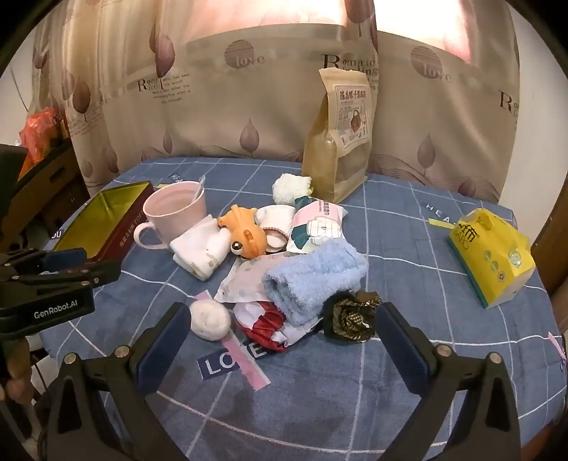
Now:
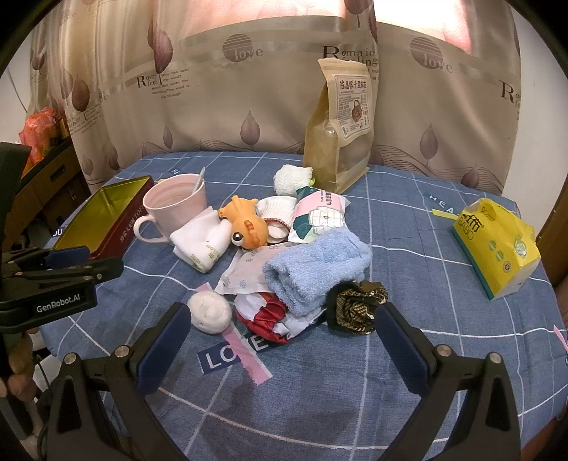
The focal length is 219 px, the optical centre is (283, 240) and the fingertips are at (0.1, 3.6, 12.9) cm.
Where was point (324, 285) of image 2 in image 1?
[321, 295]
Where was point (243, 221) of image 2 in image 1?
[243, 231]
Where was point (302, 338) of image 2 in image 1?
[299, 346]
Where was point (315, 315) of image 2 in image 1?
[312, 324]
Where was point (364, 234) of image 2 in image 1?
[360, 244]
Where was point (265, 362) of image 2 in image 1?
[263, 369]
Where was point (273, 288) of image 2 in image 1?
[271, 297]
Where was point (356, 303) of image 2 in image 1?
[352, 313]
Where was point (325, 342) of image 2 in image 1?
[321, 350]
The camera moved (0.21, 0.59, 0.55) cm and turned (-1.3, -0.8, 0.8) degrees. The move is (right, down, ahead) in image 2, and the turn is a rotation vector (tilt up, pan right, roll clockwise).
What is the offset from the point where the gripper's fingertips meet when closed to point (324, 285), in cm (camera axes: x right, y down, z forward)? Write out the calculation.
Same point in image 1: (321, 295)
Lens distortion: small
Without the rotation = (321, 295) rotated by (1.3, 0.8, -0.8) degrees = (325, 289)
Shift in y = 289 − 285 = 4 px, too small to triangulate
Depth ≈ 18.8 cm
Right of the camera = (x − centre x) × depth ÷ focal length = (324 − 283) × 18.8 ÷ 219 = 3.5 cm
Down from the camera = (y − centre y) × depth ÷ focal length = (285 − 240) × 18.8 ÷ 219 = 3.9 cm
Offset = (right, down, depth) − fingertips = (3.5, 3.9, 18.8) − (0.1, 3.6, 12.9) = (3.4, 0.3, 5.9) cm
Between the fingers? no
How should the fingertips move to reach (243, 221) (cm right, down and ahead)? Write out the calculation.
Same point in image 1: (243, 231)
Lens distortion: small
Without the rotation = (243, 231) rotated by (1.3, 0.8, -0.8) degrees = (246, 227)
Shift in y = 227 − 221 = 6 px, too small to triangulate
Depth ≈ 25.4 cm
Right of the camera = (x − centre x) × depth ÷ focal length = (243 − 283) × 25.4 ÷ 219 = -4.6 cm
Down from the camera = (y − centre y) × depth ÷ focal length = (221 − 240) × 25.4 ÷ 219 = -2.2 cm
Offset = (right, down, depth) − fingertips = (-4.6, -2.2, 25.4) − (0.1, 3.6, 12.9) = (-4.7, -5.8, 12.5) cm
Between the fingers? no
